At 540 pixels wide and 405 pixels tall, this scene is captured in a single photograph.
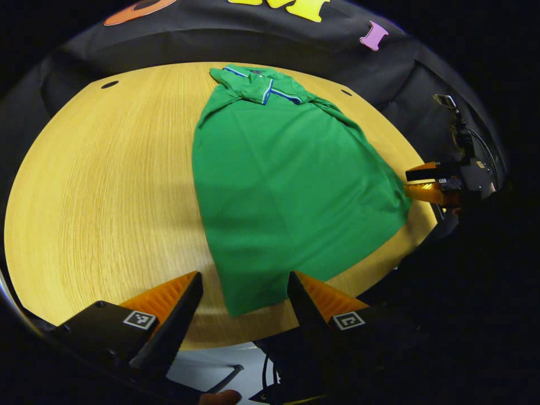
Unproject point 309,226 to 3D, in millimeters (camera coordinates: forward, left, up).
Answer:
(175, -39, -27)

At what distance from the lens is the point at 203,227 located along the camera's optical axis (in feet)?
0.48

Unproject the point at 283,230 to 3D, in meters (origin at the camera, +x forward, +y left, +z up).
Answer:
(0.165, -0.013, -0.029)

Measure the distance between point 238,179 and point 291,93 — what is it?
283mm

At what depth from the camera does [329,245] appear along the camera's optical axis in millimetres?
172

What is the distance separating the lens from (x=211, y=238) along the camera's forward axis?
5.63 inches

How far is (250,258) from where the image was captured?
144 mm

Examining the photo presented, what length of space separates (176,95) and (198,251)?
296 mm

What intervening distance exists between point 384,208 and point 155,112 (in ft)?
1.22

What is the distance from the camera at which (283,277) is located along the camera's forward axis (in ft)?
0.47

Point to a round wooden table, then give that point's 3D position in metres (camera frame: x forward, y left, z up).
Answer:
(103, 185), at (0.127, 0.172, 0.022)

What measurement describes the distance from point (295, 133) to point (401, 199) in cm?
21.8

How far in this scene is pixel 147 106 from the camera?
0.20 metres

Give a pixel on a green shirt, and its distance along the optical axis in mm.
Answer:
[283, 185], 189 mm

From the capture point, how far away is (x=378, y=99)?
2.358ft

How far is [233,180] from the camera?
0.17 m

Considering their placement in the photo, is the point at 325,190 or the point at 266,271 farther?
the point at 325,190

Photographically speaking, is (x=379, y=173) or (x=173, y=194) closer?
(x=173, y=194)

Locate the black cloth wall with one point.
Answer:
(238, 39)

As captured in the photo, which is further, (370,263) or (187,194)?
(370,263)
